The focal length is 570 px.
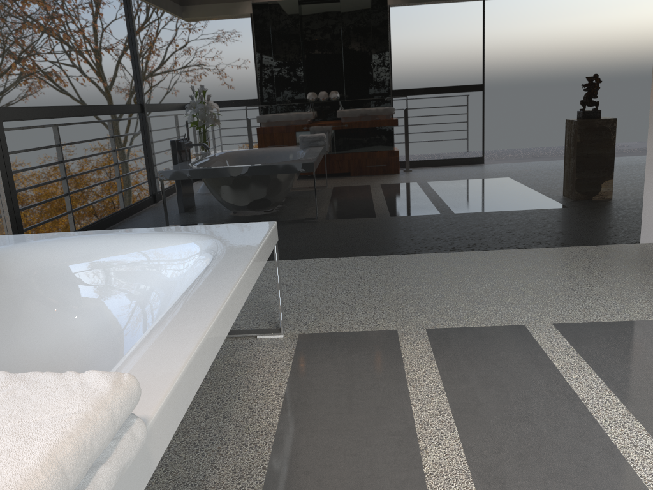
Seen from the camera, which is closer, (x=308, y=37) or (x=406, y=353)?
(x=406, y=353)

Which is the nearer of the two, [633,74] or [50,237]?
[50,237]

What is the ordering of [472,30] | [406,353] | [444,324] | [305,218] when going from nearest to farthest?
[406,353] → [444,324] → [472,30] → [305,218]

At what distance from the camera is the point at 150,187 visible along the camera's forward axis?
3617mm

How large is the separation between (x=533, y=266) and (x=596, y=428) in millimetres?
1655

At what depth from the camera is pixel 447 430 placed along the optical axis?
171 centimetres

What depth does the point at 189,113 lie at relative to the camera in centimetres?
349

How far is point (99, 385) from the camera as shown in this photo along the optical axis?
771mm

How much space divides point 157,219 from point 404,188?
63.1 inches

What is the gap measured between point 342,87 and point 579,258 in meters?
1.74

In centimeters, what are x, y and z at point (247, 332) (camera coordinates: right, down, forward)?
(-35, 41, 250)

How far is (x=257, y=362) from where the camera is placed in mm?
2250

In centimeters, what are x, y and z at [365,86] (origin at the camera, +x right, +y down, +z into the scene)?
(23, -92, 341)

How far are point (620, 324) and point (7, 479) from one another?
7.85ft

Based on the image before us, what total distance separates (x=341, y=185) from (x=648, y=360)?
2.00 metres

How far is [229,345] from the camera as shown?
7.96 feet

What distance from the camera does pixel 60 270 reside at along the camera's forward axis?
7.49 ft

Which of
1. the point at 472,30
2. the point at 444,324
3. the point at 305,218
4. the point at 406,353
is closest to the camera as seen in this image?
the point at 406,353

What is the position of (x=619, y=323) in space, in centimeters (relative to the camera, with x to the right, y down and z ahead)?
(124, 36, 240)

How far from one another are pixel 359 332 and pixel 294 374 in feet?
1.48

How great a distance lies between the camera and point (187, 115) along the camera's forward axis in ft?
11.5

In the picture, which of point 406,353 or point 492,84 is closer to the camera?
point 406,353

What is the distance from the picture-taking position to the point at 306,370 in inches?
84.8
